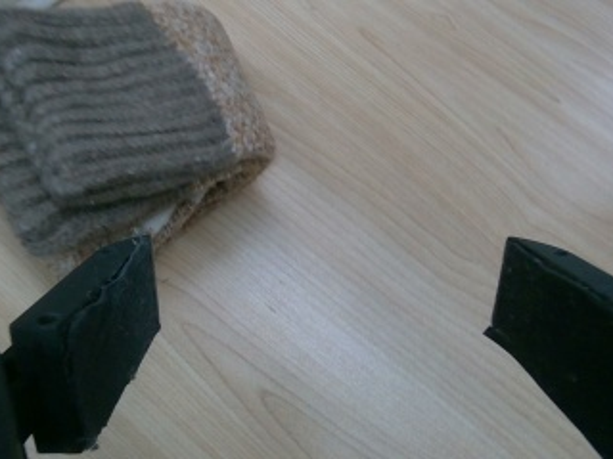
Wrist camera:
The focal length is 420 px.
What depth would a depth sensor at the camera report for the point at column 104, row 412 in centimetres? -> I'd estimate 7.1cm.
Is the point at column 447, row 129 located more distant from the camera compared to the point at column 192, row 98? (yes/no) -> Yes
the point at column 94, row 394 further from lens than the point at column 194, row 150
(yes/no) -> No
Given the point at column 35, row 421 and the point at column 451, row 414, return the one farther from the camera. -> The point at column 451, row 414 is further.
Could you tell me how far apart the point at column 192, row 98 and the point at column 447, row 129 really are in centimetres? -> Somewhere around 17.7cm.
